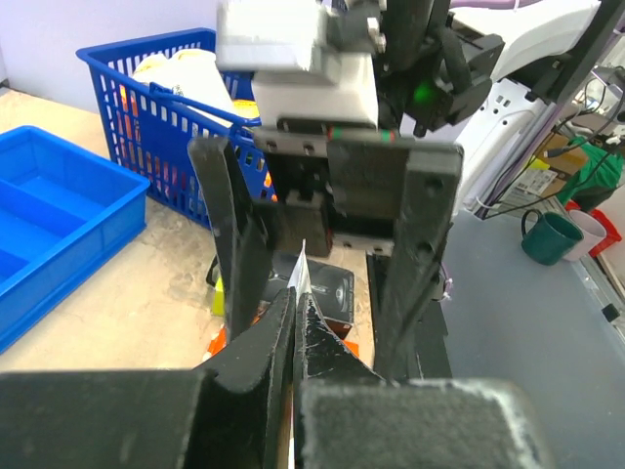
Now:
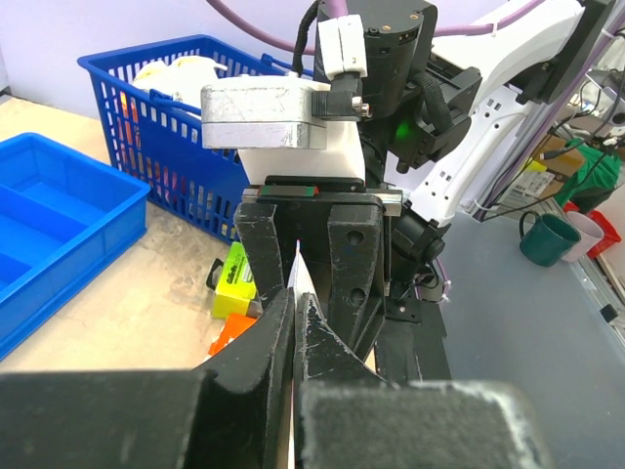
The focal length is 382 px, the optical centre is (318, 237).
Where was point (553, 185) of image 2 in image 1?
[555, 183]
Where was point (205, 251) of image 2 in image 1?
[205, 247]
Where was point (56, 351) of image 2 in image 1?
[53, 347]
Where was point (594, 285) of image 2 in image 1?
[595, 285]
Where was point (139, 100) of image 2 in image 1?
[138, 93]
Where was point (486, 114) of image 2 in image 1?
[495, 111]
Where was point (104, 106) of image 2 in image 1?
[104, 99]
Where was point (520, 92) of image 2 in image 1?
[528, 90]
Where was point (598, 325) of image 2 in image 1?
[599, 325]
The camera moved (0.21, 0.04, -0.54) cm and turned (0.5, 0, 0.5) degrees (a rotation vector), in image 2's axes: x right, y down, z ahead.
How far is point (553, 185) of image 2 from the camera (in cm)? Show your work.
In image 1: (555, 183)
Lens distortion: small
Without the rotation = (555, 183) rotated by (-0.5, 0, -0.5) degrees = (554, 184)
Shift in x = 554 − 553 = 1 px, too small to triangulate
Depth ≈ 95.1 cm
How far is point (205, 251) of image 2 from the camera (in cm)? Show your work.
In image 1: (205, 247)
Lens distortion: small
Without the rotation = (205, 247) rotated by (-0.5, 0, -0.5) degrees = (205, 251)
Shift in x = 205 − 205 = 0 px, too small to triangulate
Depth ≈ 58.2 cm
